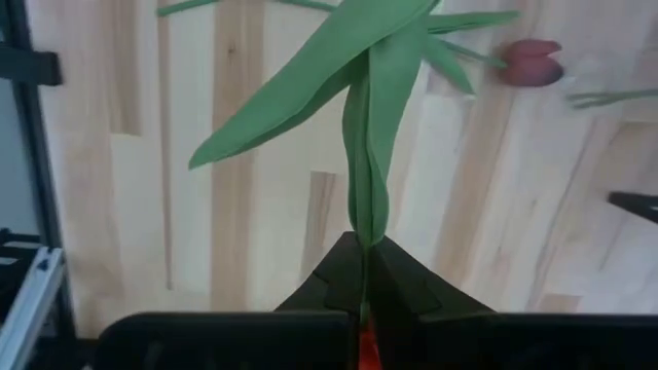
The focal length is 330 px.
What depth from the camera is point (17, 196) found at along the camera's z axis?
30.4 cm

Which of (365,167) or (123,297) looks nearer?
(365,167)

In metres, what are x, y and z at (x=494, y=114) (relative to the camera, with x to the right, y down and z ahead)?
(0.145, -0.064, 0.294)

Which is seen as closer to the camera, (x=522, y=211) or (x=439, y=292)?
(x=439, y=292)

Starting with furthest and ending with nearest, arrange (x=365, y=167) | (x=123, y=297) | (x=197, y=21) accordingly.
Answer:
1. (x=123, y=297)
2. (x=197, y=21)
3. (x=365, y=167)

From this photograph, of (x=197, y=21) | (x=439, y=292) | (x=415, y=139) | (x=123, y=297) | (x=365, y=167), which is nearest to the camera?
(x=439, y=292)

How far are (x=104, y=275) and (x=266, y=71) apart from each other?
26.1cm

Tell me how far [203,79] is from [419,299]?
26.9cm

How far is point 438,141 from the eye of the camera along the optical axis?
0.300 meters

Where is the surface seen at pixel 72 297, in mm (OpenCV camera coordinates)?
(-265, 114, 341)

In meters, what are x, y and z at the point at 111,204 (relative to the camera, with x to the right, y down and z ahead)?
(-0.204, 0.016, 0.309)

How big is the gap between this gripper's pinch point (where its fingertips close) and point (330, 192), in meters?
0.205

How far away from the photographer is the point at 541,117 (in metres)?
0.296

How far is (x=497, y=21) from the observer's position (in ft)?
0.872

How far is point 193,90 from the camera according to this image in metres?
0.279

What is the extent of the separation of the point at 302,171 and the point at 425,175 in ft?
0.372

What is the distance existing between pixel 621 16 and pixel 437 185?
0.199 meters

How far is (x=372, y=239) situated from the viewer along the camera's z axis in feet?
0.317

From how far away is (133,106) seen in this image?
282 mm

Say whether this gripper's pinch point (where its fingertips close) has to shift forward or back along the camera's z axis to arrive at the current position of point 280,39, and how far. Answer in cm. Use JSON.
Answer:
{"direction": "forward", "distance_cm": 15.9}

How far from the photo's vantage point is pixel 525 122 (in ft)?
0.975

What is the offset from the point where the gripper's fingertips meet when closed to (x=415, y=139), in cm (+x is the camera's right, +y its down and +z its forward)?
(6.6, -6.1, 19.0)

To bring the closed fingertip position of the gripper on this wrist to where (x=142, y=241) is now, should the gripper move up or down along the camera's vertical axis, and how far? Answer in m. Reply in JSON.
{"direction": "down", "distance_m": 0.034}

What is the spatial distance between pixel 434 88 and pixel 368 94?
0.220 metres

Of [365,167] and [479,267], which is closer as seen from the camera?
[365,167]

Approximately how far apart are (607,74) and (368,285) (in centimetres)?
32.5

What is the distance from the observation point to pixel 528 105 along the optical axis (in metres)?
0.292
